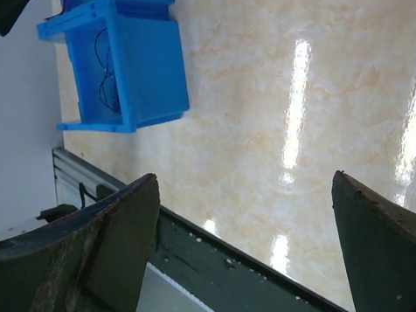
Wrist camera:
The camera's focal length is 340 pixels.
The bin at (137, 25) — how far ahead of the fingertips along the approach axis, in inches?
Estimated 11.7 in.

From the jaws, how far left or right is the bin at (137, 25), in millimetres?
143 mm to the left to line up with the bin at (137, 25).

